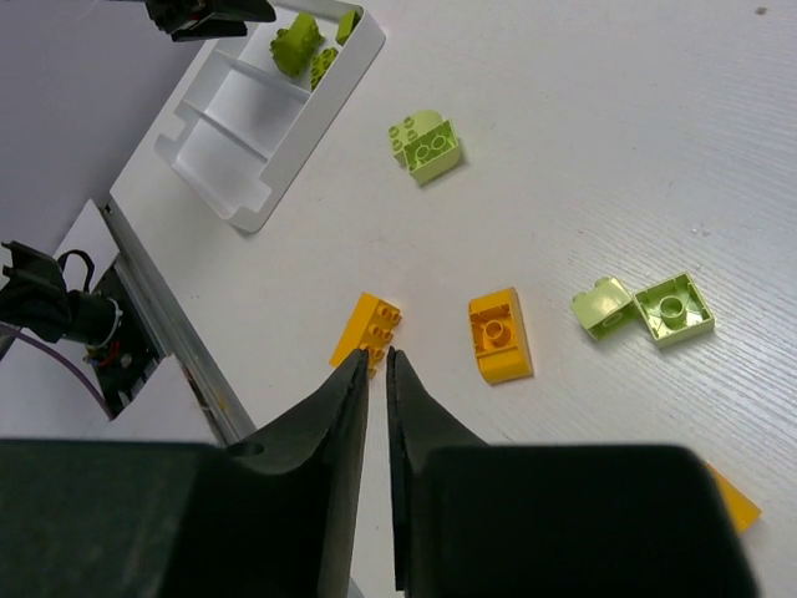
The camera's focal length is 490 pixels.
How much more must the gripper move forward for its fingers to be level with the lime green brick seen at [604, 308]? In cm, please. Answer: It's 9.9 centimetres.
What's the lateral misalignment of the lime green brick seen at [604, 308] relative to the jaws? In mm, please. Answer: Around 127 millimetres right.
